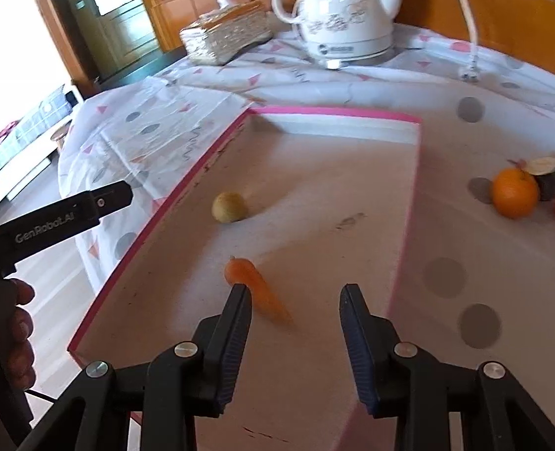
From the viewpoint of this photo, the round table at (523,103) is two hundred thirty-four millimetres away.
Comparing the spot at (505,190) with the spot at (143,32), the object at greater depth is the spot at (143,32).
In camera coordinates, the spot at (241,425) has a depth of one hundred forty-nine millimetres.
The Euclidean distance from the round table at (523,103) to the spot at (505,190) measures one hundred fifty-seven millimetres.
From the viewpoint of this photo, the spot at (128,161) is three hundred seventy-six millimetres away.
The distance between the lens and the spot at (448,45) is three hundred sixty millimetres.
Between the spot at (245,429) and the spot at (277,24), the lens is nearest to the spot at (245,429).
A straight line from the spot at (143,32) to the spot at (277,24) would be three thousand eight hundred sixty-seven millimetres long.
